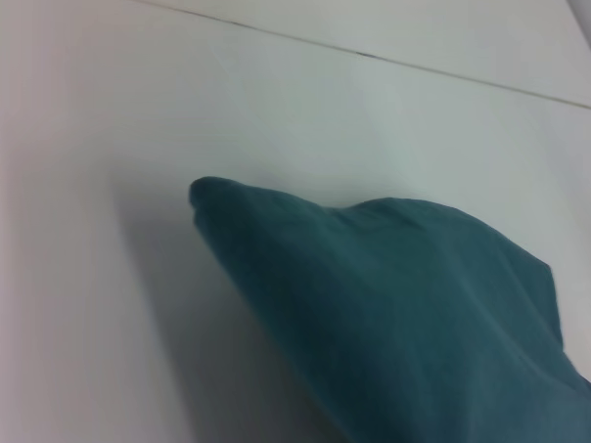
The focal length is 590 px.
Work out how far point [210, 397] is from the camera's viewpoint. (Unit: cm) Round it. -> 24
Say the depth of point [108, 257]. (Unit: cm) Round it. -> 24
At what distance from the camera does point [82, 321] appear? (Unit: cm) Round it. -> 22
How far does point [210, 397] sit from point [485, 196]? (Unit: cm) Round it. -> 28
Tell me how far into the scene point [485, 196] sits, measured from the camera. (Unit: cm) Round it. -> 44
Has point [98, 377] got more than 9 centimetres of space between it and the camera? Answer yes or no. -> Yes.
